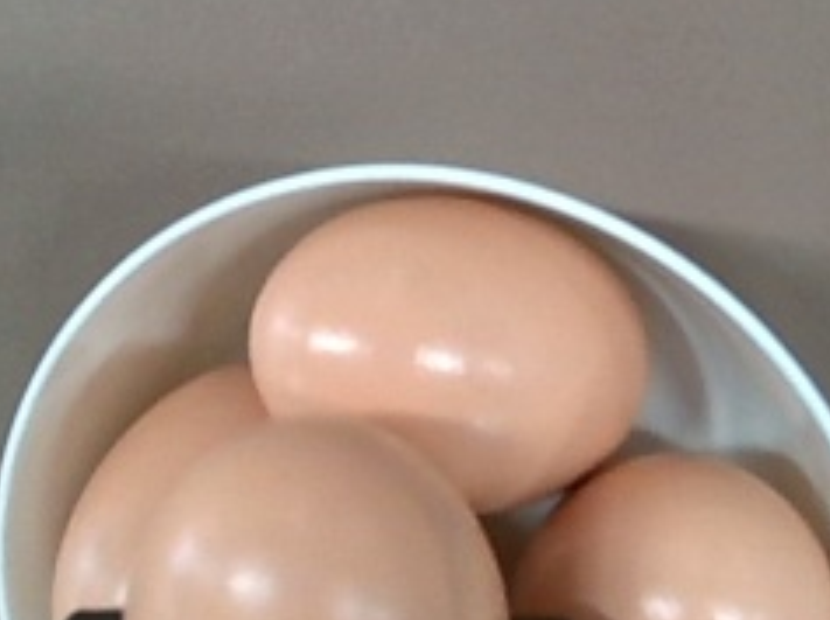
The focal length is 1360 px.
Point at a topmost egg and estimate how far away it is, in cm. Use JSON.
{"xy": [443, 317], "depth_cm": 16.1}
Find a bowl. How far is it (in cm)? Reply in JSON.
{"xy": [169, 313], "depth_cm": 18.8}
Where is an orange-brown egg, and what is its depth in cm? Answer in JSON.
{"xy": [691, 579], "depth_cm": 16.1}
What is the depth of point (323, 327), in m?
0.164
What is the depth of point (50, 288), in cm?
23.1
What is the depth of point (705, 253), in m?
0.205
